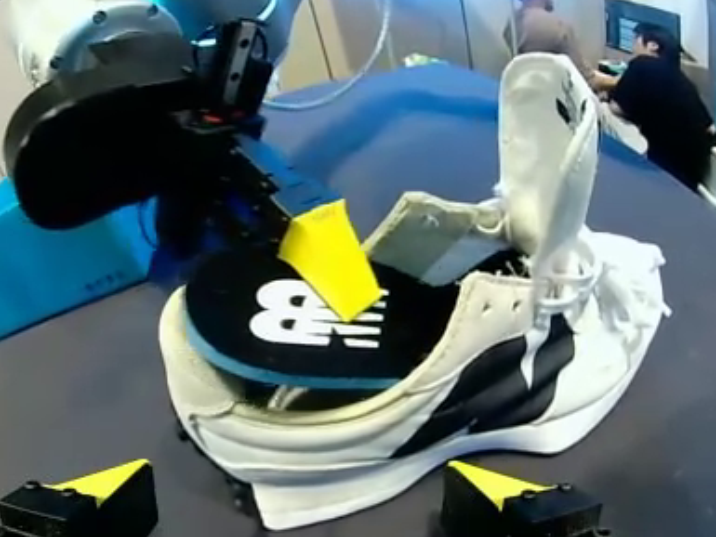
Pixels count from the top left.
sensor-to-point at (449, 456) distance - 18 centimeters.
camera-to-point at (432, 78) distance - 78 centimeters.
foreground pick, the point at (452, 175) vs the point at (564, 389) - The point at (564, 389).
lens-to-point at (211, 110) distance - 15 centimeters.
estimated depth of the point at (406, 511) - 17 centimeters.
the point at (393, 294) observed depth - 15 centimeters.
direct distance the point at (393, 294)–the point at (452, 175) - 30 centimeters.
